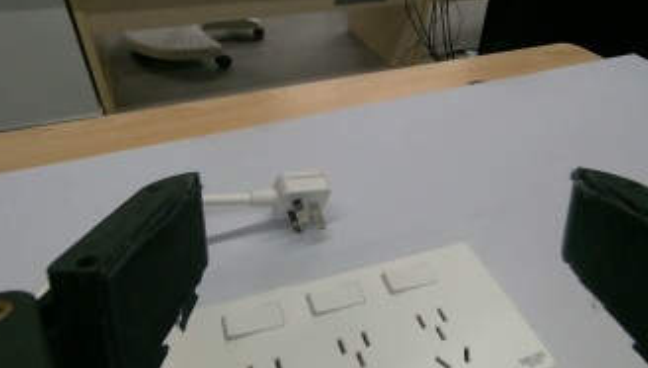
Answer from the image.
Question: is the surface at column 407, row 153 behind the surface at column 374, row 64 depth-wise
Answer: no

Question: Compared with the surface at column 413, row 107, is the surface at column 384, row 60 farther from the camera?
Answer: yes

Question: I need to know which of the surface at column 95, row 331 and the surface at column 441, row 264 is farther from the camera.
Answer: the surface at column 441, row 264

Question: Let me know the depth of the surface at column 405, row 272.
Answer: 24.5 centimetres

Question: Estimate the real-world distance between the surface at column 441, row 264 and the surface at column 384, row 60.
Answer: 177.6 centimetres

